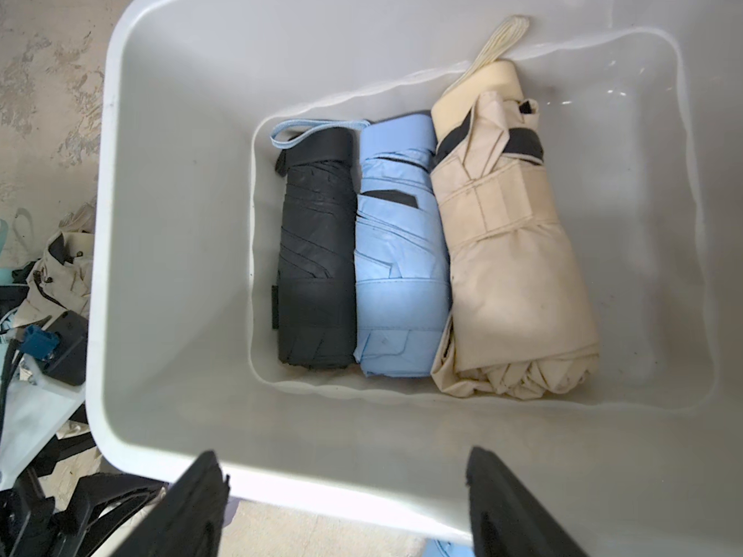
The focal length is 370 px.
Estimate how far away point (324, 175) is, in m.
0.268
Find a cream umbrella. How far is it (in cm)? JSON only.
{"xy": [510, 256], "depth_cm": 19.6}
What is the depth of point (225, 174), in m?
0.247
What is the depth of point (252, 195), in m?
0.270
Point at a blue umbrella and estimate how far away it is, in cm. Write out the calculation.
Pixel: (401, 256)
Edges: (401, 377), (403, 115)
Size in pixels = √((403 − 401)² + (377 − 115)²) = 262 px
Physical size ≈ 15.9 cm
Depth = focal length × physical size ÷ size in pixels = 370 × 15.9 ÷ 262 = 22.5 cm
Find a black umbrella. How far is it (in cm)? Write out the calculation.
Pixel: (315, 256)
Edges: (315, 369), (316, 132)
Size in pixels = √((316 − 315)² + (369 − 132)²) = 237 px
Physical size ≈ 15.8 cm
Depth = focal length × physical size ÷ size in pixels = 370 × 15.8 ÷ 237 = 24.7 cm
